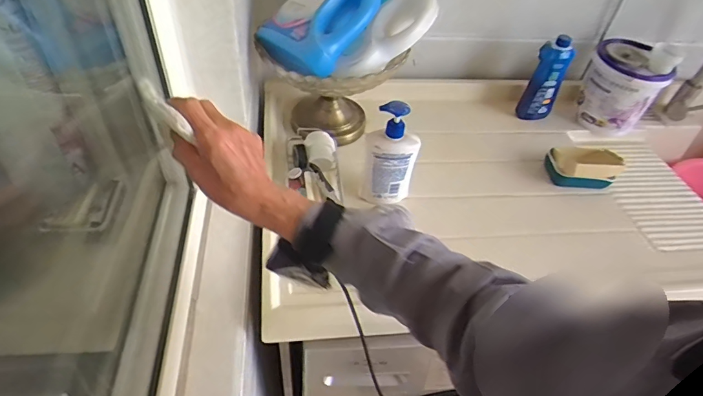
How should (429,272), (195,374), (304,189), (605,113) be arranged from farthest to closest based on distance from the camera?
(605,113) → (304,189) → (195,374) → (429,272)

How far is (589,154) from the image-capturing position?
2.980 ft

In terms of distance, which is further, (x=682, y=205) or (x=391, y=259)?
(x=682, y=205)

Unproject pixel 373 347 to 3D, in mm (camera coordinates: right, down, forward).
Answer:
(35, 235, 708)

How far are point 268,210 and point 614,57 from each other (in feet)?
2.910

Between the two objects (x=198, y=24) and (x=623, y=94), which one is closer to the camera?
(x=198, y=24)

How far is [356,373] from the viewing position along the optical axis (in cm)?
72.3

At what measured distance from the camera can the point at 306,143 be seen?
2.755ft

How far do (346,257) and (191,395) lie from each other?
313 mm

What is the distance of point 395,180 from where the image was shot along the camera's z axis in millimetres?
778

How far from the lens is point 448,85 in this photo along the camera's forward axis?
1.061 meters

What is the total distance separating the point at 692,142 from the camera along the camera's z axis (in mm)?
1168

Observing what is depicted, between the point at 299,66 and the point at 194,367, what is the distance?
481 mm

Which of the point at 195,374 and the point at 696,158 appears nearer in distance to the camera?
the point at 195,374

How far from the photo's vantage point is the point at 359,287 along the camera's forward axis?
460 mm

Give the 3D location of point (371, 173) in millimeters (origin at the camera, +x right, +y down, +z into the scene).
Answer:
(34, -41, 770)

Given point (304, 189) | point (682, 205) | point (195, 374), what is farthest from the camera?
point (682, 205)

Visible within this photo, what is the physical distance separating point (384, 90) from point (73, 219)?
2.217 ft

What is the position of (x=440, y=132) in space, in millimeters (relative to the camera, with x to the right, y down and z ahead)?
(202, -149, 1025)

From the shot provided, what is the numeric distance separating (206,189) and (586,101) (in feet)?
3.052

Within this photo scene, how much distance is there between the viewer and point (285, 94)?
984 millimetres

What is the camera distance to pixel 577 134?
105.4cm

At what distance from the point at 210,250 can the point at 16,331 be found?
10.62 inches
